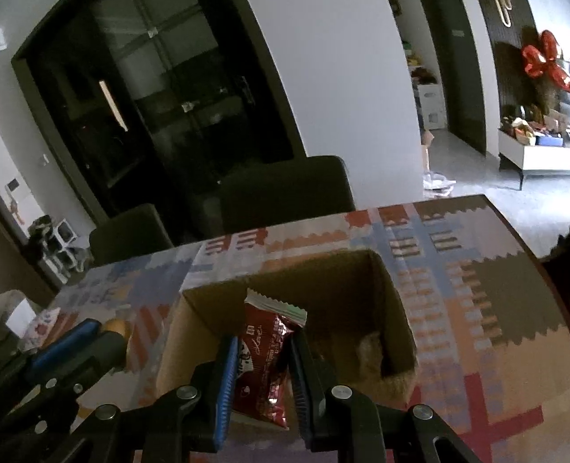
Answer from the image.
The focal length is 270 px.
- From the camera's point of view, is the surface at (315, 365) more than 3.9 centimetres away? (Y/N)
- Y
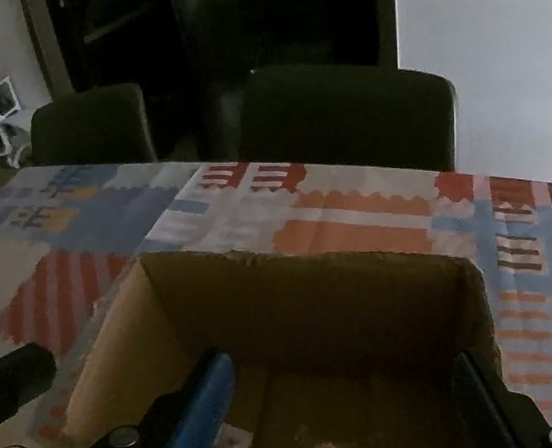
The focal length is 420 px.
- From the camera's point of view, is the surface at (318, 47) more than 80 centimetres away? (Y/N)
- Y
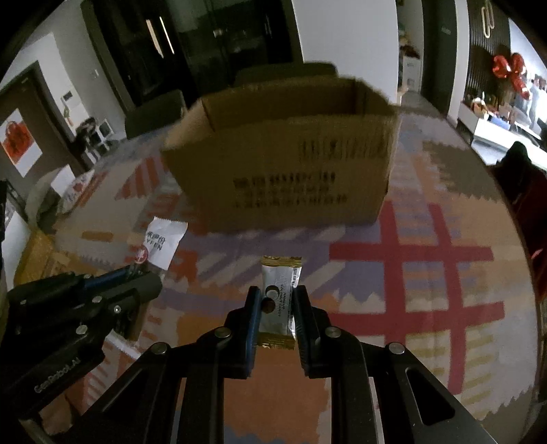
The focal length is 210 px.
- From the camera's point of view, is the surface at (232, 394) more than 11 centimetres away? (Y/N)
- Y
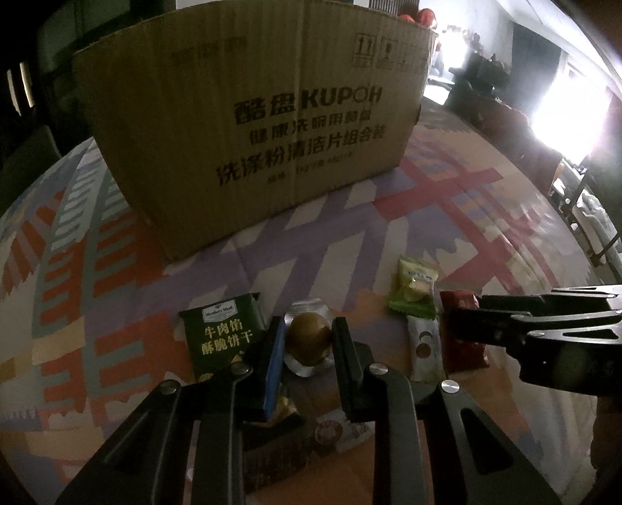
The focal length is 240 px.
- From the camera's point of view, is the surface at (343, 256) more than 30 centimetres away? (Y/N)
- N
